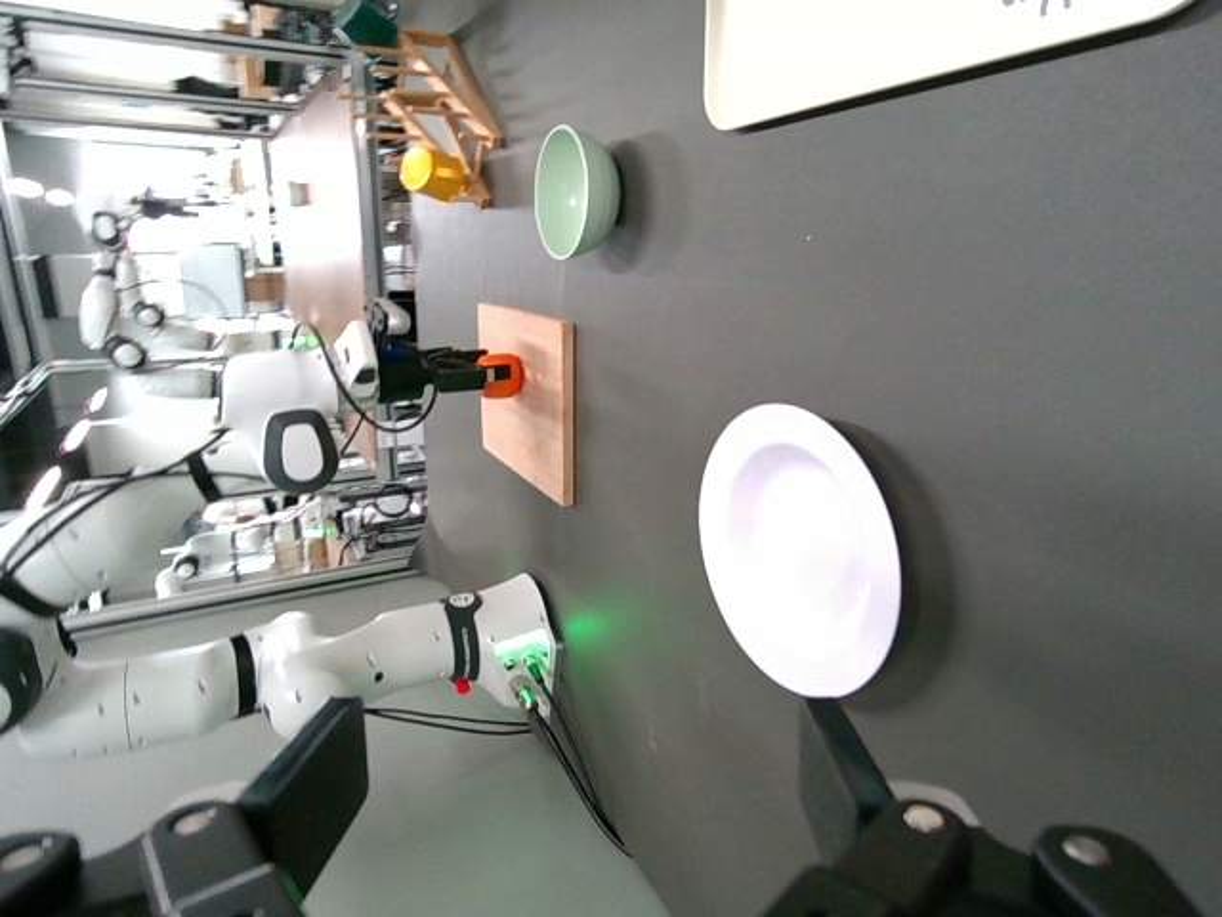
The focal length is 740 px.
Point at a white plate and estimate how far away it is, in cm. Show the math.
Position in the image: (799, 549)
Opposite edges: (748, 412), (852, 689)
Size in pixels = √((852 − 748)² + (689 − 412)²) = 296 px
Physical size ≈ 21.3 cm
Distance from the camera = focal length × physical size ÷ size in pixels = 740 × 21.3 ÷ 296 = 53.2 cm
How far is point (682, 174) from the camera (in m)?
0.67
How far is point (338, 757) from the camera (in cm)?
13.9
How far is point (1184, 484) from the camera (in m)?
0.34
